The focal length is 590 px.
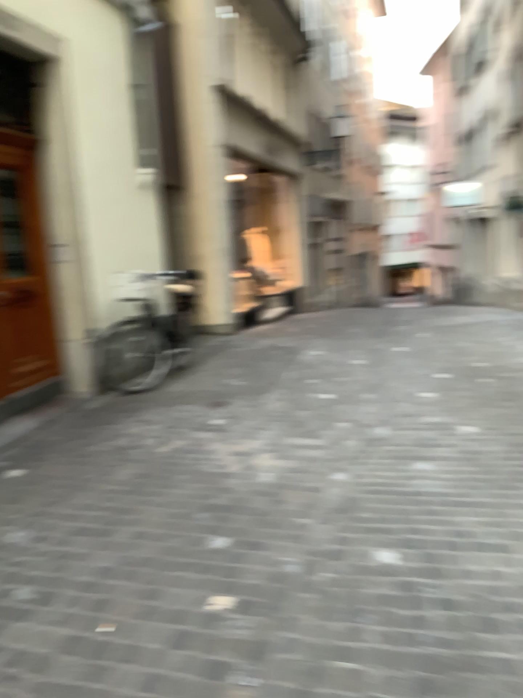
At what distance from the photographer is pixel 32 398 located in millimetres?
4977

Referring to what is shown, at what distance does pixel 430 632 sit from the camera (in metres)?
2.06

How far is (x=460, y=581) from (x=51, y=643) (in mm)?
1560

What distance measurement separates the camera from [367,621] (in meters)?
2.14

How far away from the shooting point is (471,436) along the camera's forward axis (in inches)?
154

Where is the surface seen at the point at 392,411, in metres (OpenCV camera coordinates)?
(1.01, 0.50, 4.56)

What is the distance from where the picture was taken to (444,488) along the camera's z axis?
3158 mm

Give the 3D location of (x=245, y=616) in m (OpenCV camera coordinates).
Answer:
(-0.07, 1.01, 2.21)

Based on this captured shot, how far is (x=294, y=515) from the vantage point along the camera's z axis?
117 inches

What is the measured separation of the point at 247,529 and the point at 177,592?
56 cm

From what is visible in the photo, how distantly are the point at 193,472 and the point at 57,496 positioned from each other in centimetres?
78

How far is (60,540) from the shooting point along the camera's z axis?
2795 millimetres

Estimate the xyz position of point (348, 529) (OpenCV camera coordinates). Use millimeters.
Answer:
(411, 867, 2803)

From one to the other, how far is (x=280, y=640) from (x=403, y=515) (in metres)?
1.05

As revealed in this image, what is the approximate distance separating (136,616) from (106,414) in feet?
8.87

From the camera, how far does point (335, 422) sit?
4.39m

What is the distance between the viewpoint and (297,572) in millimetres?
2473
